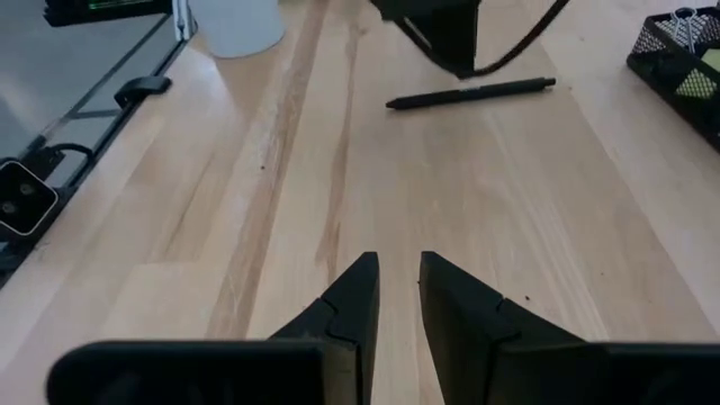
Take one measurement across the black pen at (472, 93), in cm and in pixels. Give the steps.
Real size ≈ 14.4 cm
Endpoints: (386, 106), (554, 82)
Apparent size = √((554 - 386)² + (106 - 82)²) = 170 px
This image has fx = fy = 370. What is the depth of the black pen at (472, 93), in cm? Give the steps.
Distance from the camera = focal length × real size / apparent size = 370 × 14.4 / 170 = 31.3 cm
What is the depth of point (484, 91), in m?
0.311
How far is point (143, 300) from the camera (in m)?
0.227
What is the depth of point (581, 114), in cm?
28.4
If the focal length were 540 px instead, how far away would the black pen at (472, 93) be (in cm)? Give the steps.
Distance from the camera = focal length × real size / apparent size = 540 × 14.4 / 170 = 45.7 cm
